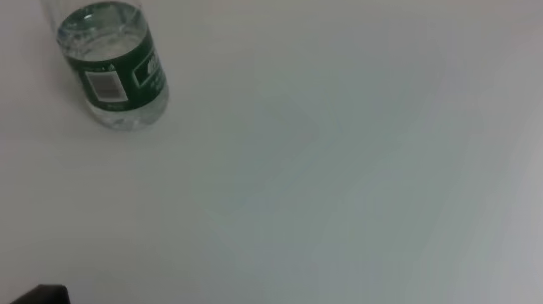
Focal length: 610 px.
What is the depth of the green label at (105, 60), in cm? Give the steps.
Real size ≈ 5.3 cm
Endpoints: (76, 73), (152, 40)
Apparent size = √((152 - 76)² + (73 - 40)²) = 83 px
Depth = focal length · real size / apparent size = 610 · 5.3 / 83 = 39.0 cm
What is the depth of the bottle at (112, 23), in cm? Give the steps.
Real size ≈ 5.5 cm
Endpoints: (61, 47), (141, 10)
Apparent size = √((141 - 61)² + (47 - 10)²) = 88 px
Depth = focal length · real size / apparent size = 610 · 5.5 / 88 = 38.1 cm
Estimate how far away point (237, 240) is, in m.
0.375
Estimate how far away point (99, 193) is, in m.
0.391
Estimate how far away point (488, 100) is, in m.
0.452
